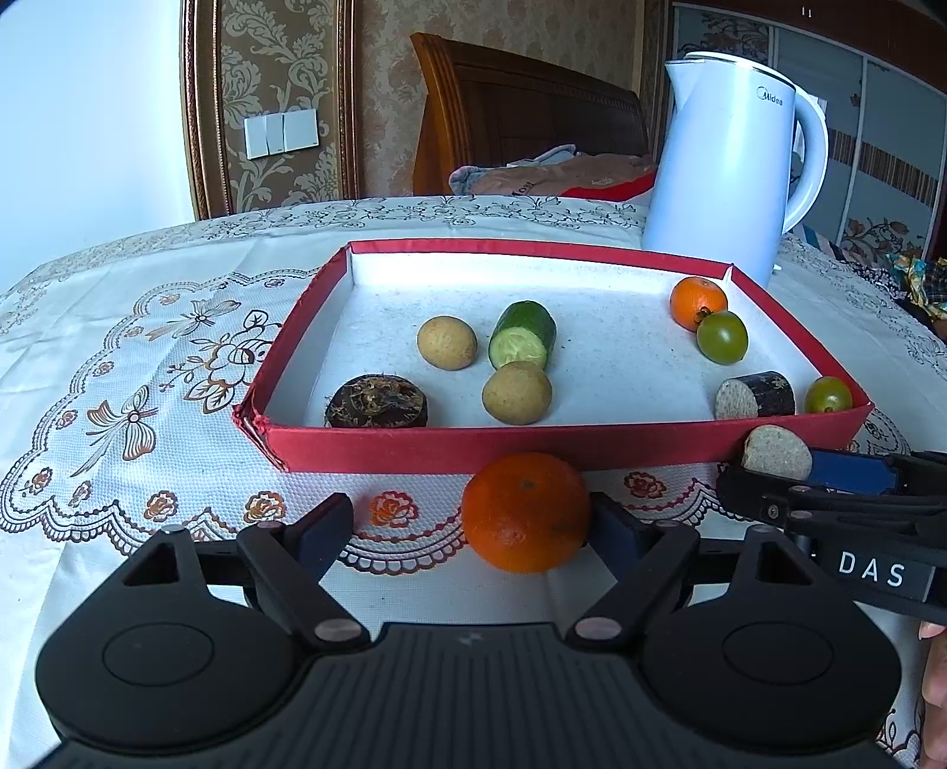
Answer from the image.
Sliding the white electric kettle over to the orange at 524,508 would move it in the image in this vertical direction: down.
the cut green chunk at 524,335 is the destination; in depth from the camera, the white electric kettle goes closer
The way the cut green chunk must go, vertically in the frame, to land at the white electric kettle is up.
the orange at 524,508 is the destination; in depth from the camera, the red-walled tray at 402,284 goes closer
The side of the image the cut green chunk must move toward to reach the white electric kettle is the right.
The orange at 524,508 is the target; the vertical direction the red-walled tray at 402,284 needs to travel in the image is down.
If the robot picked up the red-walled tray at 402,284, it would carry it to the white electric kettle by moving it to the right in the frame.
